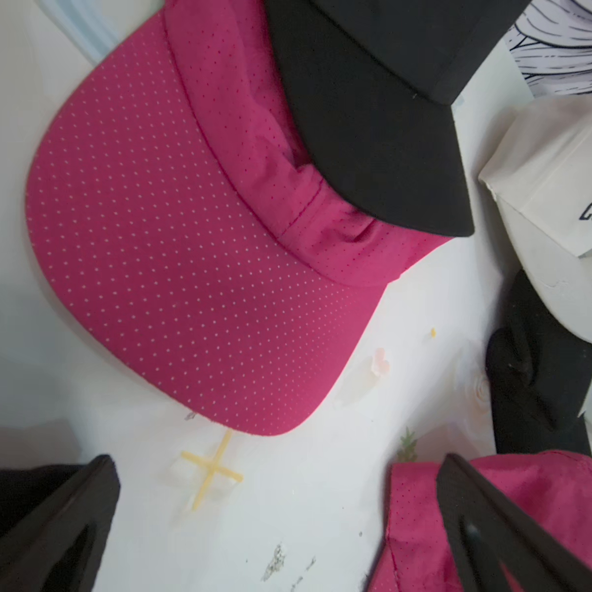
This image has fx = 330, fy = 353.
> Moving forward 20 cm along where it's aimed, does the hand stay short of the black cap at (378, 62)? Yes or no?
No.
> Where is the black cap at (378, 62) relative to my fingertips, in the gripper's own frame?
Right 5.3 cm, then up 10.8 cm, then forward 15.1 cm.
